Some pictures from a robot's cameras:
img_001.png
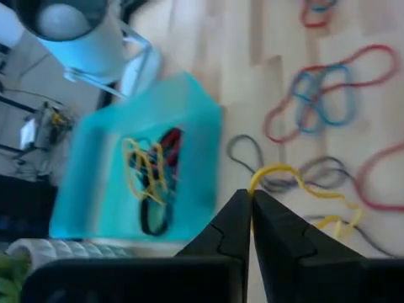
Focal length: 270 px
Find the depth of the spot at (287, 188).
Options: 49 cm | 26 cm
26 cm
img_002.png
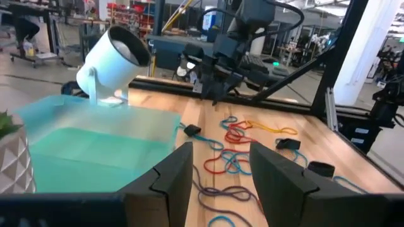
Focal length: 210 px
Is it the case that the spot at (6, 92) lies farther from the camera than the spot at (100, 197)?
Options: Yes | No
Yes
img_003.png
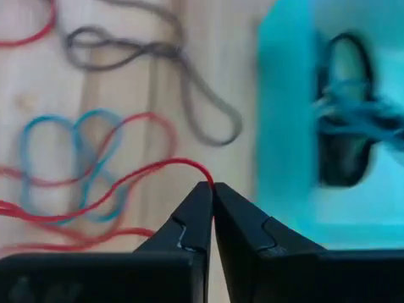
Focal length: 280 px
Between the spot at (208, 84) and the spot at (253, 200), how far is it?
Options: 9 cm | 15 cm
9 cm
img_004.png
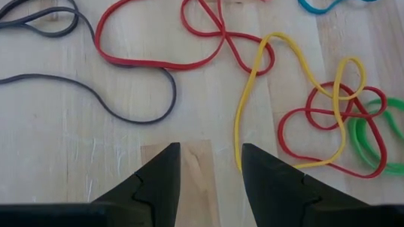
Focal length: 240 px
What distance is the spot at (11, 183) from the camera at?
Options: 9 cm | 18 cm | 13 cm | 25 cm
13 cm
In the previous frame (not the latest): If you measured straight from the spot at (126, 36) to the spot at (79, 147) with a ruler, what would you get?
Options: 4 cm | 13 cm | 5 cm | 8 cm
8 cm
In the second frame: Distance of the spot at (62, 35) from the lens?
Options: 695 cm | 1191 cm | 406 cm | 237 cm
406 cm
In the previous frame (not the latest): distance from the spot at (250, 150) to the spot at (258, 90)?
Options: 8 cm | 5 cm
5 cm
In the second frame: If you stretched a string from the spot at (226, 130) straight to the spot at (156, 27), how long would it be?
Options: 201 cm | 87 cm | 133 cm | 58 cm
87 cm
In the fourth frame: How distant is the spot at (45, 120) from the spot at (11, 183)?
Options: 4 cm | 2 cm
4 cm
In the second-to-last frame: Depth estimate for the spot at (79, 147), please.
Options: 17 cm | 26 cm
17 cm
